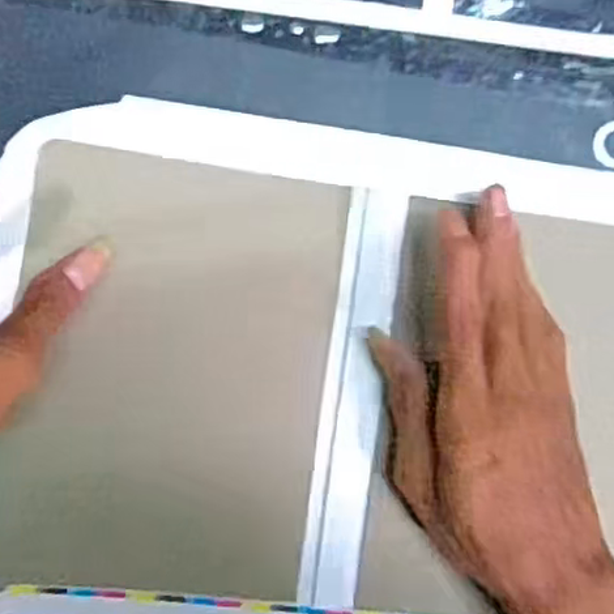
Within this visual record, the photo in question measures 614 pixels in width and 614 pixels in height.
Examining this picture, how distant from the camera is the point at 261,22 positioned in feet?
1.297

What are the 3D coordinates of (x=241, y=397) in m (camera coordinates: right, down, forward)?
(-0.032, 0.044, 0.408)

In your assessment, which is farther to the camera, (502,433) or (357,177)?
(357,177)

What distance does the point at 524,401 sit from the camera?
0.375 m

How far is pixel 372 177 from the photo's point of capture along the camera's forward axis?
1.336ft

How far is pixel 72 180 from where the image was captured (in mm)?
374

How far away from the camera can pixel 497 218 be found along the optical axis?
383mm

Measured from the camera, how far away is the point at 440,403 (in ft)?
1.220

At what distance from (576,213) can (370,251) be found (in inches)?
4.06

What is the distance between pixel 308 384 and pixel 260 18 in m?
0.176

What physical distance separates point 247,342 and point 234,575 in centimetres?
11.0

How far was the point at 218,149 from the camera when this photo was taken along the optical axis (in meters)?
0.394

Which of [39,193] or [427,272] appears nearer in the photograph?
[39,193]

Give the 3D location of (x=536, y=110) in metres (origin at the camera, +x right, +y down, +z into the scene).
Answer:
(0.112, -0.096, 0.412)

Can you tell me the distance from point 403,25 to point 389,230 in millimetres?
100

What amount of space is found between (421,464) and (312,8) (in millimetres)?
219

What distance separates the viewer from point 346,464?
406mm

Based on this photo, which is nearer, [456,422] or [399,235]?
[456,422]

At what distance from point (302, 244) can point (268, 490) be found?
0.119 meters

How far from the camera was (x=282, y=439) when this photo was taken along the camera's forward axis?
16.02 inches

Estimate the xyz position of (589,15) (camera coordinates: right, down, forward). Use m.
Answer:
(0.142, -0.147, 0.422)
